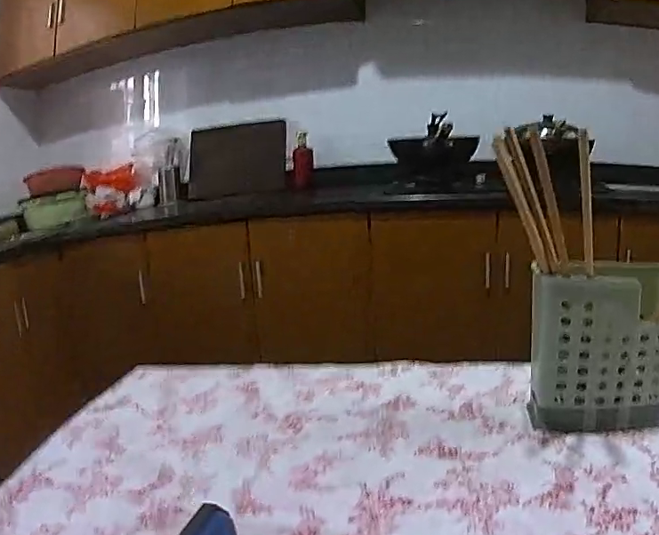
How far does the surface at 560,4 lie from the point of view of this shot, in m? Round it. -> 1.93 metres, roughly.
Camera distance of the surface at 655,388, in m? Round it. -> Estimated at 0.42 metres.
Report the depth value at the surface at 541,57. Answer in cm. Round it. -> Its depth is about 199 centimetres.
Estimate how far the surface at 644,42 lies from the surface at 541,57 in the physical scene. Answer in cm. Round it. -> Best guess: 46 centimetres.
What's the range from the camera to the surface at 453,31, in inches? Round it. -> About 80 inches from the camera.
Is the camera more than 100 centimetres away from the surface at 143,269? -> yes
